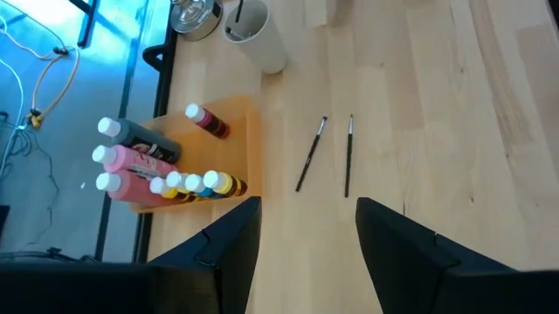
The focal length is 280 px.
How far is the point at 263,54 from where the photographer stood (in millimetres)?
494

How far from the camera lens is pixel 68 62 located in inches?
100.83

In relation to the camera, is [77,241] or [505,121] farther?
[77,241]

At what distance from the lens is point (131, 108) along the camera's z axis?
205.7cm

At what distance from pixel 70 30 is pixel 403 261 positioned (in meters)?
3.589

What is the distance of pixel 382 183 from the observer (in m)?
0.432

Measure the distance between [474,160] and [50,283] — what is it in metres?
0.468

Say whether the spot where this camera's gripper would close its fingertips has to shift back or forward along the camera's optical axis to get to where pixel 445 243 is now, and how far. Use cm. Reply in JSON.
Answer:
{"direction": "back", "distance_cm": 4.1}

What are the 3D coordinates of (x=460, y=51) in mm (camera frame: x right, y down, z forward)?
(283, -171, 443)

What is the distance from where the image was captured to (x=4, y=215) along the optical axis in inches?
88.75

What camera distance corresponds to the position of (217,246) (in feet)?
0.217

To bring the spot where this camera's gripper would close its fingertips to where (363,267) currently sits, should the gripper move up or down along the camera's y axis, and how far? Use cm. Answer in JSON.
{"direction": "down", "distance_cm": 13.7}

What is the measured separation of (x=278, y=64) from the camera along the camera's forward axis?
1.779 feet

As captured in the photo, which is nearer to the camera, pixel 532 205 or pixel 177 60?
pixel 532 205

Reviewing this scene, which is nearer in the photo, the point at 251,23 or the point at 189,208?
the point at 251,23

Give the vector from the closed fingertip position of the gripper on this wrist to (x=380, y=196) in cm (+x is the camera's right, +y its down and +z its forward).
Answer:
(13.9, 3.7, 31.8)

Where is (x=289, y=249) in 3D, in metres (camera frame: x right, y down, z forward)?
(0.012, 0.146, 0.456)

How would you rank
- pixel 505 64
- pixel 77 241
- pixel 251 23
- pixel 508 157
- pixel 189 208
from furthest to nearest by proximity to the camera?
pixel 77 241, pixel 189 208, pixel 251 23, pixel 505 64, pixel 508 157

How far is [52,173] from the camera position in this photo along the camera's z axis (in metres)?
2.188

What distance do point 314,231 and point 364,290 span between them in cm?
11.1

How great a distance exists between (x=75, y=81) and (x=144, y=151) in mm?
2553

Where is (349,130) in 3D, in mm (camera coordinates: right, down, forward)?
(113, -49, 474)

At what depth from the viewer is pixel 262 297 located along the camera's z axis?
0.451m

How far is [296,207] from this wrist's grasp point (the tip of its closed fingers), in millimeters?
368

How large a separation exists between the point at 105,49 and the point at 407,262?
298.1cm

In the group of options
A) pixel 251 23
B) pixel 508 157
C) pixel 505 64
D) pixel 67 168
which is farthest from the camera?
pixel 67 168

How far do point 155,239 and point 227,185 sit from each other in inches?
9.28
